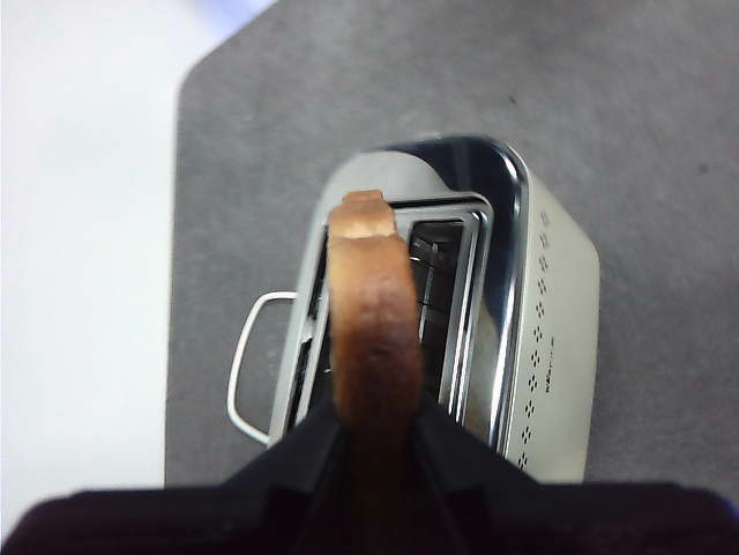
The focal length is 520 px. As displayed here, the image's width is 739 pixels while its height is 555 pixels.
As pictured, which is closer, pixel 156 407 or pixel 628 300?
pixel 628 300

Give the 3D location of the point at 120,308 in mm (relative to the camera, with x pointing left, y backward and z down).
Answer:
(335, -686, 39)

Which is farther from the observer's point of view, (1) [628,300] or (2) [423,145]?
(1) [628,300]

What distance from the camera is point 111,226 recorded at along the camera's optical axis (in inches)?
28.11

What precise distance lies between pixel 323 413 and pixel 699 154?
1.338 feet

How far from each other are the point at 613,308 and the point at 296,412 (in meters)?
0.25

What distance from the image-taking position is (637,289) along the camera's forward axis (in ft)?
1.31

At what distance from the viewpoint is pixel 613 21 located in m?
0.47

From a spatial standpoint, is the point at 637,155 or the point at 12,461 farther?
the point at 12,461

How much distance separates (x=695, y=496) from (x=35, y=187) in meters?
0.76

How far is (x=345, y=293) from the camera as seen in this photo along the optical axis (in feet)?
0.33

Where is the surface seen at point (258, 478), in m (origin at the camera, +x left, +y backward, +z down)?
(0.018, -0.080, 0.031)

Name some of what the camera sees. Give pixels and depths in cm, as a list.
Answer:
- toaster (543, 348): 29.2 cm

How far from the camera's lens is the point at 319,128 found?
65.9cm

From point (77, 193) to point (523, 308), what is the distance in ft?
2.11

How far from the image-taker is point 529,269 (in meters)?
0.28

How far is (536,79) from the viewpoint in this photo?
1.631 ft

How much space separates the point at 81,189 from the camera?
0.70 meters
